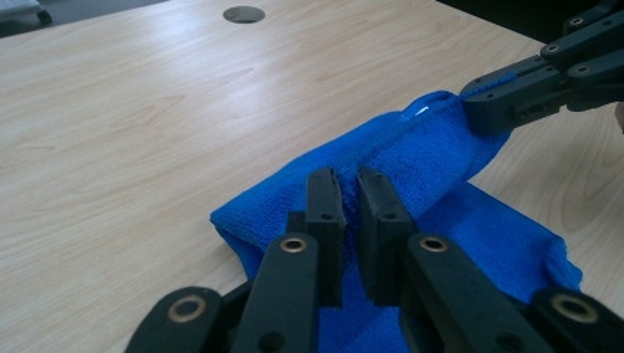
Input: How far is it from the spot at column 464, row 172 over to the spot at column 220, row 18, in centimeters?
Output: Roughly 33.6 cm
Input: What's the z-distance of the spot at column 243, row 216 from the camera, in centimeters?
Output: Roughly 13.7 cm
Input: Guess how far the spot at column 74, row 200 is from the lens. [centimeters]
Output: Roughly 19.5 cm
